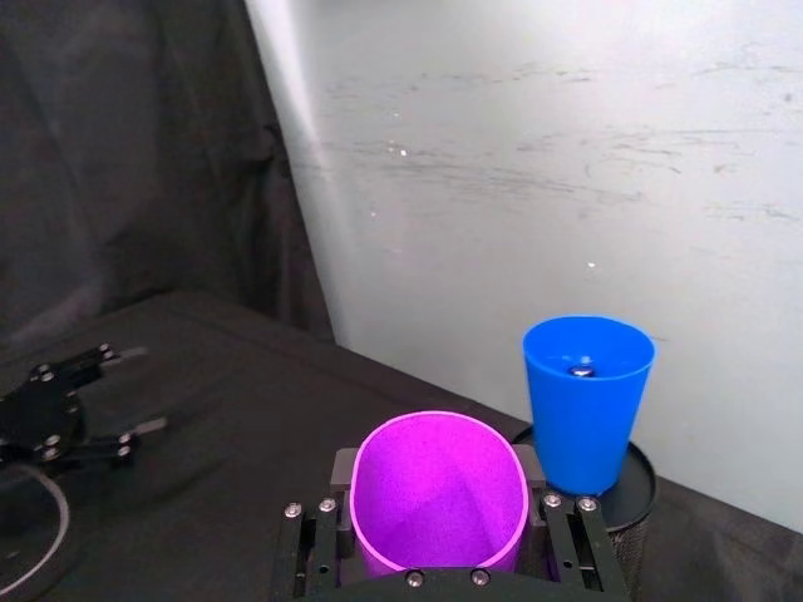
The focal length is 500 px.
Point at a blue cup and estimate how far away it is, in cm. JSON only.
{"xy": [590, 363], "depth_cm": 27.6}
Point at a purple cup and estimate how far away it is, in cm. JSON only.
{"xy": [439, 483], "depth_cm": 16.8}
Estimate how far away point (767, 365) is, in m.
0.576
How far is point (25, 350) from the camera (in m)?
0.700
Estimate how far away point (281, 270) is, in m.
0.952
